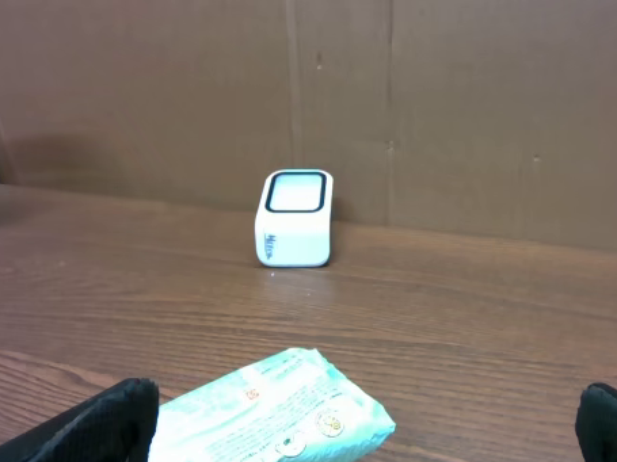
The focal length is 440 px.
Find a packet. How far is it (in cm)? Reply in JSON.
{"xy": [278, 424], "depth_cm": 18.7}
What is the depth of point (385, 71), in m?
0.573
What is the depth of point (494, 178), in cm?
58.9
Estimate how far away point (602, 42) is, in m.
0.492
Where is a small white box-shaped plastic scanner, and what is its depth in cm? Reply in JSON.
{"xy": [293, 217], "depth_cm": 52.2}
